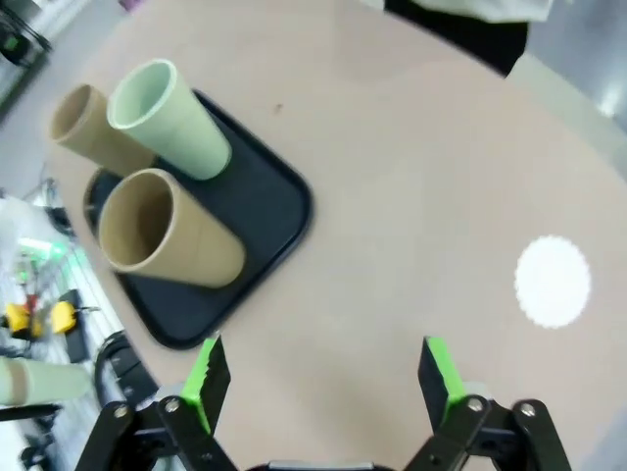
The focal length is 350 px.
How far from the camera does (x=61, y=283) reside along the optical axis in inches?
25.85

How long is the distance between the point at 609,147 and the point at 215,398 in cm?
174.4

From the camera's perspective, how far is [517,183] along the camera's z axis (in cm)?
36.2

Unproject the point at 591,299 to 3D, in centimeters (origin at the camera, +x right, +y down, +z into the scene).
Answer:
(31.4, 6.0, 31.1)

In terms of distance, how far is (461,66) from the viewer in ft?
1.36

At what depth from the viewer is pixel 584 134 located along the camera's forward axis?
1168mm

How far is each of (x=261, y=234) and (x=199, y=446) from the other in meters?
0.34

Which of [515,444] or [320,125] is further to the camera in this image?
[320,125]

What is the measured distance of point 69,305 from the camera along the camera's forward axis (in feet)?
1.97

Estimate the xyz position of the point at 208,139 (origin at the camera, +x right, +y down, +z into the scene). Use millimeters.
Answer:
(-126, -126, 394)

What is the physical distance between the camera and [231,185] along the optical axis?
438mm

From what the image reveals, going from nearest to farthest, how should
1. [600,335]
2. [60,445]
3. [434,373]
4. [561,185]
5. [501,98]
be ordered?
[434,373] → [600,335] → [561,185] → [501,98] → [60,445]

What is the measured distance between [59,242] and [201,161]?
531mm

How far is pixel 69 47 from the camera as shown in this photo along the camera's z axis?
2345mm

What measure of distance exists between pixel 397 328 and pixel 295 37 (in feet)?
1.47

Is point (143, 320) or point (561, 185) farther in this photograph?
point (143, 320)

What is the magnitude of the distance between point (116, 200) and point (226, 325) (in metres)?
0.19

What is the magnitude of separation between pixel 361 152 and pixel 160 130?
0.23 m

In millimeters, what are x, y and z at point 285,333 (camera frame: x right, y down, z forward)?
(-32, 95, 379)

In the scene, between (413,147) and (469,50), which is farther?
(469,50)

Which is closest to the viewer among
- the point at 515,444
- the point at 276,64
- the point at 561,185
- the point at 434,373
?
the point at 515,444

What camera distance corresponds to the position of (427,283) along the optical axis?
0.36 meters

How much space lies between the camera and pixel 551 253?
33.5 cm
